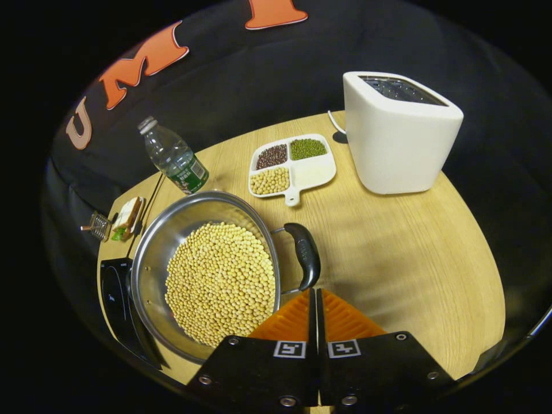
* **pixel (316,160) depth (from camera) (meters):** 0.316
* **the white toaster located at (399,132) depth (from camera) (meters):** 0.144
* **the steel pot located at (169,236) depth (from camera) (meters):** 0.291
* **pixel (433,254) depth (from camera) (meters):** 0.170
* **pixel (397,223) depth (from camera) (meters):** 0.213
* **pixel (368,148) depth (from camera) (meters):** 0.191
